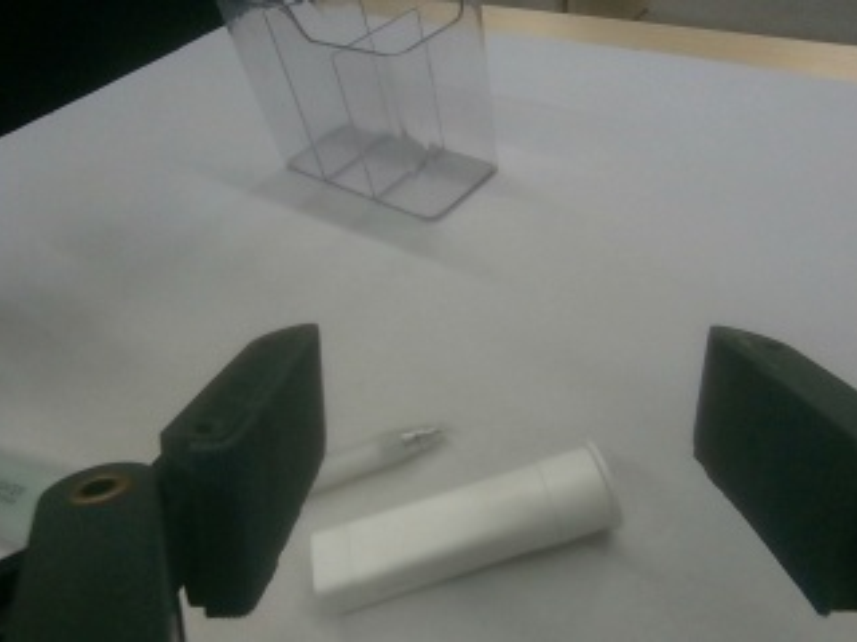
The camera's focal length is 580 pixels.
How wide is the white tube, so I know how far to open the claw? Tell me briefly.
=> My estimate is 24 mm.
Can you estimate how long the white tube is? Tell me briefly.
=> Somewhere around 87 mm.
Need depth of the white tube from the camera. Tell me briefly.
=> 163 mm.
